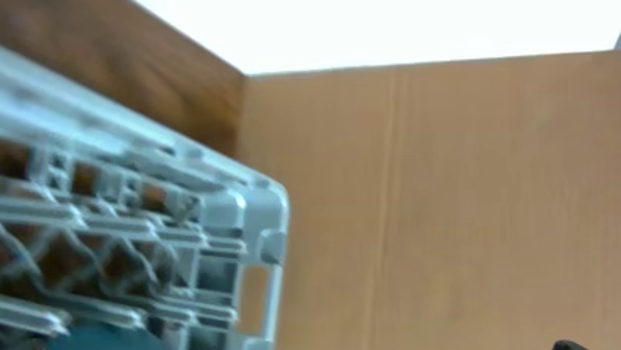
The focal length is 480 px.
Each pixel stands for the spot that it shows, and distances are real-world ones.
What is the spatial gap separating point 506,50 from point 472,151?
8.9cm

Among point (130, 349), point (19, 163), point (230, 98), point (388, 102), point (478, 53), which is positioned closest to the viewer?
point (130, 349)

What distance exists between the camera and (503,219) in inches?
15.88

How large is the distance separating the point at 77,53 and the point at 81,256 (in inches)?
5.66

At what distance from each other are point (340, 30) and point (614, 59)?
221 millimetres

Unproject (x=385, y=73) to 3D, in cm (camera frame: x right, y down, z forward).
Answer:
(7.3, -9.8, 47.2)

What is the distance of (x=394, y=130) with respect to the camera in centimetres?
45.8

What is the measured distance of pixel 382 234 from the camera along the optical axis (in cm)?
44.6

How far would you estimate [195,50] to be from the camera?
0.46m

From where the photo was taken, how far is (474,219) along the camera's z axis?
41.4cm

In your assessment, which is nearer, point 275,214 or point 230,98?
point 275,214

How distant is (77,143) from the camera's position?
0.966ft

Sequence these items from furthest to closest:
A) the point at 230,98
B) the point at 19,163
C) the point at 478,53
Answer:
1. the point at 230,98
2. the point at 478,53
3. the point at 19,163

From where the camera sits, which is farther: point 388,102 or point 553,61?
point 388,102

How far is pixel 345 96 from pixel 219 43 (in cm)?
13.3

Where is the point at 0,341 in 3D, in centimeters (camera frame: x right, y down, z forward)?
(-16.9, 9.1, 25.2)

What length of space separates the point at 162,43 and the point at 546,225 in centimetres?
35.7

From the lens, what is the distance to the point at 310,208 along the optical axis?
48.2 centimetres

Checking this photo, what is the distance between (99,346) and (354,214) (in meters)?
0.27

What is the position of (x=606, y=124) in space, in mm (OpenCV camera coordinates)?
(235, -40, 384)

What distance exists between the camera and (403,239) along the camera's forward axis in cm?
43.7

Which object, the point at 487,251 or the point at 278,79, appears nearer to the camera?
the point at 487,251

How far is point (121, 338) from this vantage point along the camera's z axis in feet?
0.89
